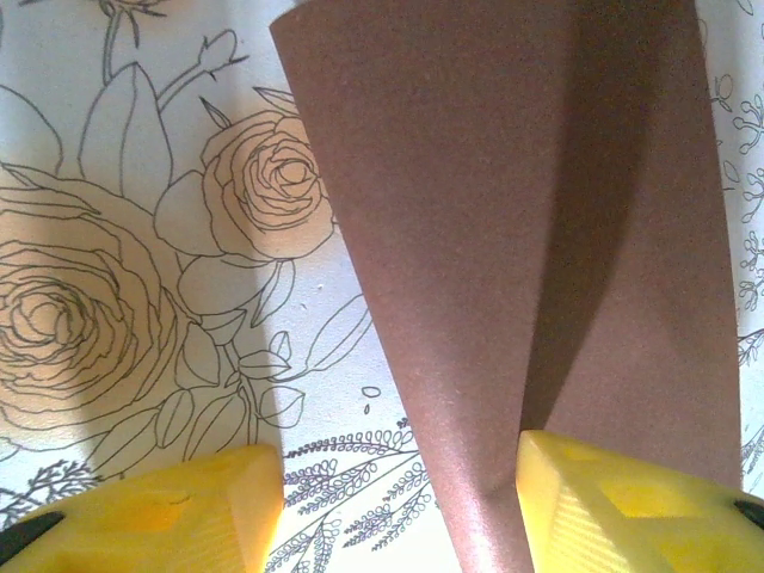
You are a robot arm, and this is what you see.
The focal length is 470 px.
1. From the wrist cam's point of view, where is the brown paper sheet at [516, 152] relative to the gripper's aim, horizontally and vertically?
25 millimeters right, then 55 millimeters up.
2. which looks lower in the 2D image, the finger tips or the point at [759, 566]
The point at [759, 566].
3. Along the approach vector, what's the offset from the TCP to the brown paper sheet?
30 millimeters.
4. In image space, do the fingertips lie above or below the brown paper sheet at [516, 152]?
Below.
